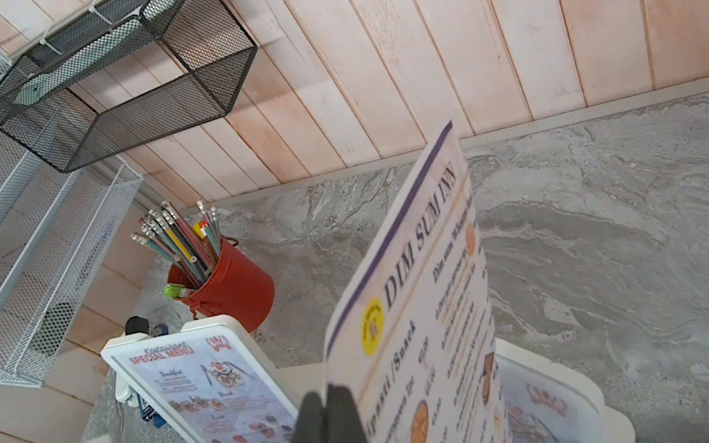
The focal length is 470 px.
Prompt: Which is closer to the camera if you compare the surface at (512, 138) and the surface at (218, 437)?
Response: The surface at (218, 437) is nearer the lens.

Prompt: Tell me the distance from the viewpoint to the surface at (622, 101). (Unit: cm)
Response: Somewhere near 55.8 cm.

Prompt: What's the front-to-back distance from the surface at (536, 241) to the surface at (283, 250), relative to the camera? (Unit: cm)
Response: Depth difference is 19.9 cm.

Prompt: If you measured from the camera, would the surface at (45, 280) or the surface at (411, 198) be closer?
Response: It's the surface at (411, 198).

